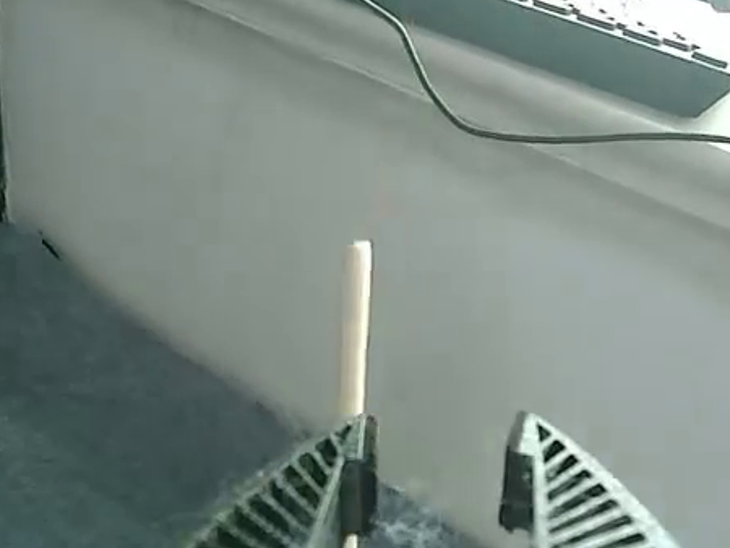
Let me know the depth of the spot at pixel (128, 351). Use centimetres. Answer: It's about 54 cm away.
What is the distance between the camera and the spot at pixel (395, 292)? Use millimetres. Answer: 418 mm.
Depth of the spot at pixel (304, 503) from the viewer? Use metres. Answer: 0.10 m from the camera.
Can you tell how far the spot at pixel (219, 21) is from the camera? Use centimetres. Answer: It's 43 cm away.
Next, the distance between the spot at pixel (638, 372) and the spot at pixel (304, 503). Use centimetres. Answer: Best guess: 27 cm.
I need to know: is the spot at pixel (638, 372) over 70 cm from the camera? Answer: no
